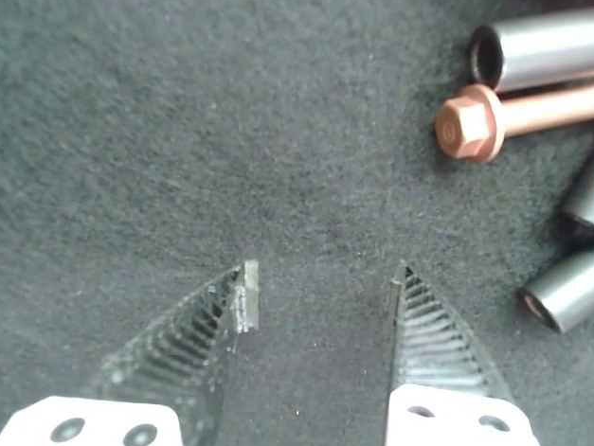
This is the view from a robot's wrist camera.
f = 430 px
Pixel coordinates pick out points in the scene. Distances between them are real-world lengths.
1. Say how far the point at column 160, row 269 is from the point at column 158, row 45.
58 millimetres
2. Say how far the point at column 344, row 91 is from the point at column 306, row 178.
25 millimetres
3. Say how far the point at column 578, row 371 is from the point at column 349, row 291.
81 millimetres
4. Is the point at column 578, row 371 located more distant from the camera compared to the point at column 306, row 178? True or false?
true
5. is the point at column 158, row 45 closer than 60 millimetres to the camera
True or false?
false
